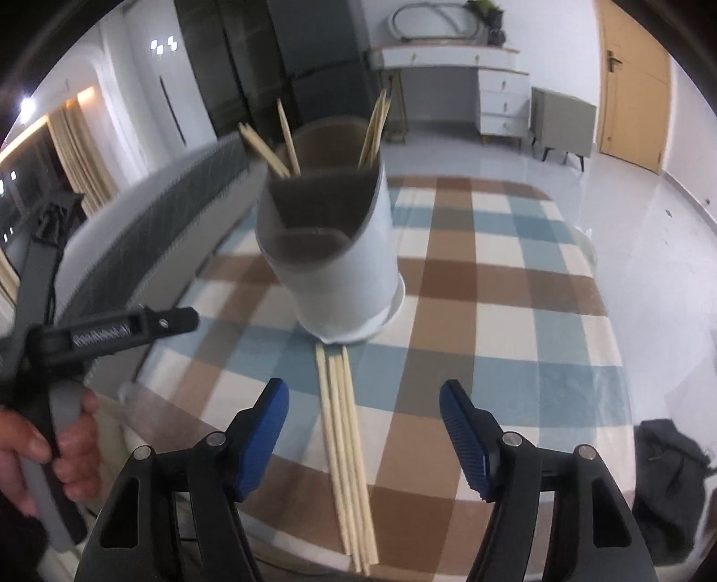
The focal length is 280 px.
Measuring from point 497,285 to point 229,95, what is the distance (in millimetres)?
2269

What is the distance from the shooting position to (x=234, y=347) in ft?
0.95

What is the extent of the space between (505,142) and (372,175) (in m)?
1.99

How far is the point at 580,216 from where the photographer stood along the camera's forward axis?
2.911 ft

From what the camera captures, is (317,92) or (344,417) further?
(317,92)

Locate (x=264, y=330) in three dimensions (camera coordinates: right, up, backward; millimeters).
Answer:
(-115, -21, -299)

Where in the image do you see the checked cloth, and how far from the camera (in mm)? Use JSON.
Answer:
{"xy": [515, 313], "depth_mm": 255}

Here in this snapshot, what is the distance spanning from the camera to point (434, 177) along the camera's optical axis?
1.538 feet

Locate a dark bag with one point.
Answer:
[667,474]

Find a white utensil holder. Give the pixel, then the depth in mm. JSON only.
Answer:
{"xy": [333, 250], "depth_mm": 198}

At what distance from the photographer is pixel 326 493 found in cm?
18.1

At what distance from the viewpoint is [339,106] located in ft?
4.56

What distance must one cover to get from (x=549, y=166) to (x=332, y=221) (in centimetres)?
171.2

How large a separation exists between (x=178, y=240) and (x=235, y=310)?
0.66 meters

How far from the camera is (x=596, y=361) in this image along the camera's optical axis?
20.0 cm

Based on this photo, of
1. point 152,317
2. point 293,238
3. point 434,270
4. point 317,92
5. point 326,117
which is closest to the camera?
point 152,317

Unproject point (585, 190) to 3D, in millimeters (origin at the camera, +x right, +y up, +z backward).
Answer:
(1176, 650, -1027)

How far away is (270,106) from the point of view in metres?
1.50

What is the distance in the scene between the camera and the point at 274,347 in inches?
11.05

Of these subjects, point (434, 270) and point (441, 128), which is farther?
point (441, 128)
